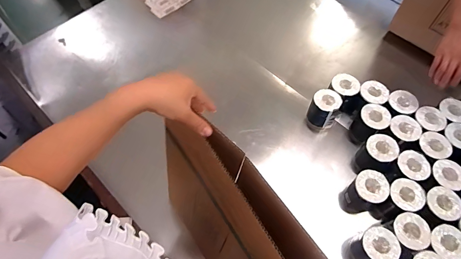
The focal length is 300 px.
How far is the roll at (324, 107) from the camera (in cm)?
107.1
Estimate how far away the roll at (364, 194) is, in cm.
95.1
